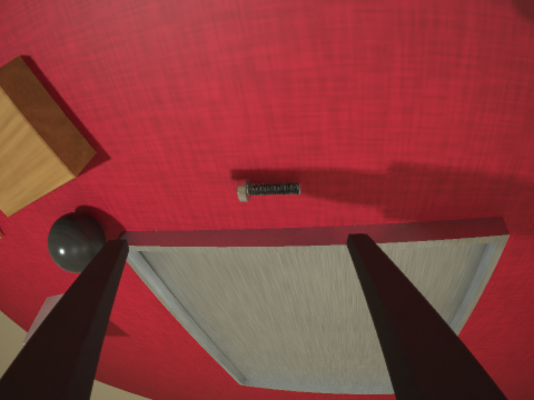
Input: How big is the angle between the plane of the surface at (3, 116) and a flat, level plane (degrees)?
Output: 0
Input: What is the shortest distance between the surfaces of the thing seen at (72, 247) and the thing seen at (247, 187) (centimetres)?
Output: 10.5
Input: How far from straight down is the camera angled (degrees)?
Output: 45
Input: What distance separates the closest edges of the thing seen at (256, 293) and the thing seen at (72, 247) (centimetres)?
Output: 0.6
